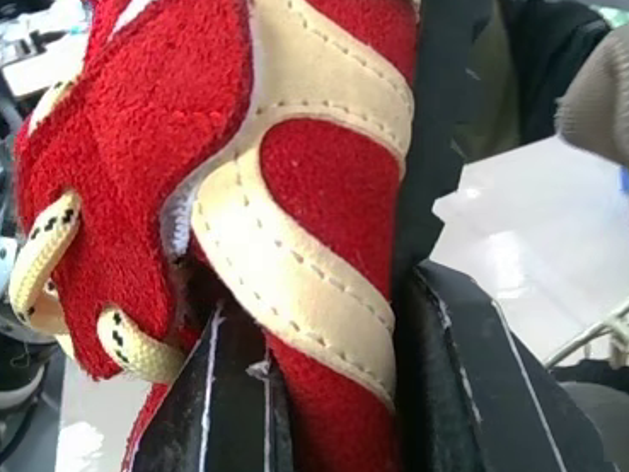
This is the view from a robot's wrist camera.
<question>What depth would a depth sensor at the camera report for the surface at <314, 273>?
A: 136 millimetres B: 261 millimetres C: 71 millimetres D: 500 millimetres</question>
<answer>C: 71 millimetres</answer>
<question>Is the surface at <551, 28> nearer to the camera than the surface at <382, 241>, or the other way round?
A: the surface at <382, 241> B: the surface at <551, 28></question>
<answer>A: the surface at <382, 241></answer>
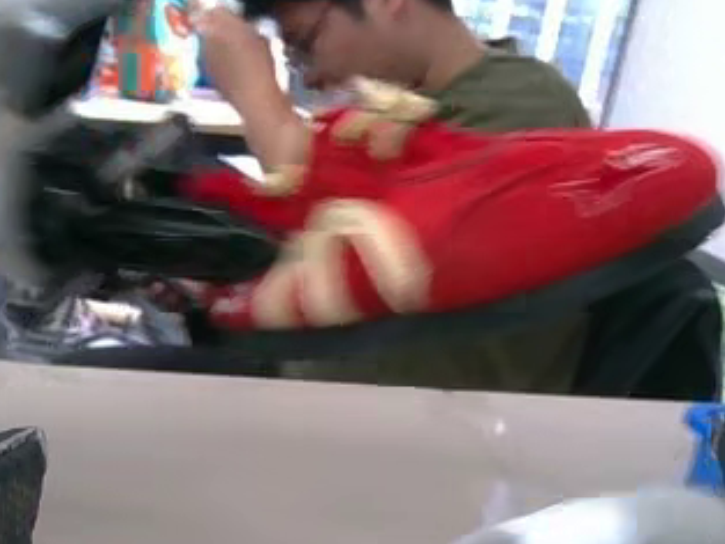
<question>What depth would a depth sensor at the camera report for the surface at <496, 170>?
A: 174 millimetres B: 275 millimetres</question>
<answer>B: 275 millimetres</answer>
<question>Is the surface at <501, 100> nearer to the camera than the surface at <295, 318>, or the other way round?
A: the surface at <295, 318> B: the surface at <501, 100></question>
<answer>A: the surface at <295, 318></answer>
